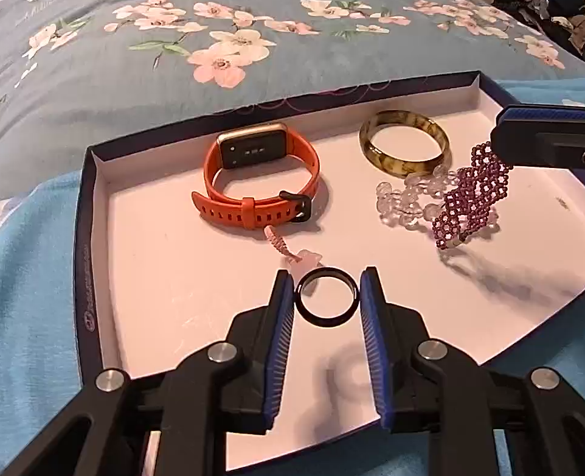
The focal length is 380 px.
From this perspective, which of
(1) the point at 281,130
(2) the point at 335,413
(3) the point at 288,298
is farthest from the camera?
(1) the point at 281,130

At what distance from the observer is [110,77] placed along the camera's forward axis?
0.38m

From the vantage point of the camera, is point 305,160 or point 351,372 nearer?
point 351,372

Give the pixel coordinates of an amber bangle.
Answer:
(404, 144)

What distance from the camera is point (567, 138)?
0.10 metres

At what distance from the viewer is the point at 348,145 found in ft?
0.78

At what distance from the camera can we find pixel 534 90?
285 mm

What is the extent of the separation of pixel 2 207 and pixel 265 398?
24.4 cm

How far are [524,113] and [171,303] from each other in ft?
0.57

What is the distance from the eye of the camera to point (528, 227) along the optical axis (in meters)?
0.20

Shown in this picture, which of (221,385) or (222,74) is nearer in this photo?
(221,385)

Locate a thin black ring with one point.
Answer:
[326, 296]

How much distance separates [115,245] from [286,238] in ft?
0.31

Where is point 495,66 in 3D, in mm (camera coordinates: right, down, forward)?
(326, -269, 491)

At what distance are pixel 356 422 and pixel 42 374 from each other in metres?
0.15

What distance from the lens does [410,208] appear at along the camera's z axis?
204 millimetres

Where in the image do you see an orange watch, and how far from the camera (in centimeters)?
(259,183), 21.8 centimeters

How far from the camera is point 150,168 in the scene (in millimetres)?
217

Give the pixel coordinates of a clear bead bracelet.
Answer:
(404,204)

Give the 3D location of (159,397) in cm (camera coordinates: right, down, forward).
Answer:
(-3.0, 3.7, 7.6)

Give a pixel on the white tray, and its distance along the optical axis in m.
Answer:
[82,255], 0.157 m

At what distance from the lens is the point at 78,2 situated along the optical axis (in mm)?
598
